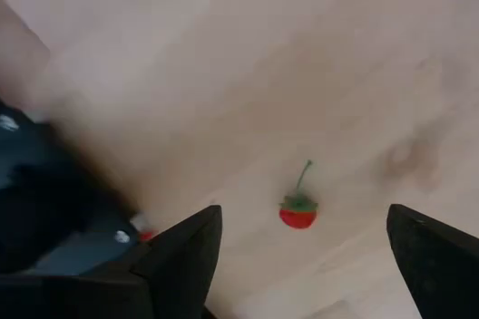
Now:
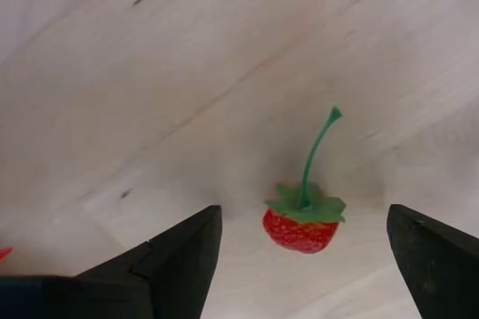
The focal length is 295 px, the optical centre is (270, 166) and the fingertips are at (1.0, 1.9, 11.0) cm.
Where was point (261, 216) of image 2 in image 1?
[278, 211]
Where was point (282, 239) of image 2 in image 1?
[289, 223]
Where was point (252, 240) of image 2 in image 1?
[273, 224]
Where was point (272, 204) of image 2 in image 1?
[283, 205]
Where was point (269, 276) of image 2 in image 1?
[283, 244]
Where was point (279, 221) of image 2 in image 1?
[286, 213]
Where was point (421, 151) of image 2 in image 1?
[357, 178]
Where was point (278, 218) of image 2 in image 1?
[285, 211]
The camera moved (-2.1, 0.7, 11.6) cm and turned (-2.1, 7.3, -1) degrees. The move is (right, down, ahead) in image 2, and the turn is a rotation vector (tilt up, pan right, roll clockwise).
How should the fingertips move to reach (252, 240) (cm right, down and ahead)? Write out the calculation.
In image 1: (273, 224)
Lens distortion: small
With the camera's turn undone = (273, 224) rotated by (2.1, -7.3, 1) degrees = (234, 213)
Disparity in y = 213 − 240 = -27 px
Pixels from centre = 213 − 166 = 47 px
Depth = (focal length × move down − pixels from centre × move ahead) ÷ disparity = (295 × 0.7 − 47 × 11.6) ÷ (-27) = (206.5 − 545.2) ÷ (-27) = -338.7 ÷ (-27) = 12.5 cm
Right of the camera = (x − centre x) × depth ÷ focal length = (252 − 270) × 12.5 ÷ 295 = -0.8 cm
Down from the camera = (y − centre y) × depth ÷ focal length = (240 − 166) × 12.5 ÷ 295 = 3.1 cm
From the fingertips = (right, down, depth) − fingertips = (-0.8, 3.1, 12.5) − (1.0, 1.9, 11.0) = (-1.8, 1.2, 1.5) cm
Would closing now pinch that exact spot? maybe
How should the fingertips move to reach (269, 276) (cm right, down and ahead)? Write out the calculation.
In image 1: (283, 244)
Lens distortion: small
With the camera's turn undone = (283, 244) rotated by (2.1, -7.3, 1) degrees = (244, 233)
Disparity in y = 233 − 276 = -43 px
Pixels from centre = 233 − 166 = 67 px
Depth = (focal length × move down − pixels from centre × move ahead) ÷ disparity = (295 × 0.7 − 67 × 11.6) ÷ (-43) = (206.5 − 777.2) ÷ (-43) = -570.7 ÷ (-43) = 13.3 cm
Right of the camera = (x − centre x) × depth ÷ focal length = (269 − 270) × 13.3 ÷ 295 = 0.0 cm
Down from the camera = (y − centre y) × depth ÷ focal length = (276 − 166) × 13.3 ÷ 295 = 5.0 cm
From the fingertips = (right, down, depth) − fingertips = (0.0, 5.0, 13.3) − (1.0, 1.9, 11.0) = (-1.0, 3.1, 2.3) cm
Would closing now pinch that exact spot? no
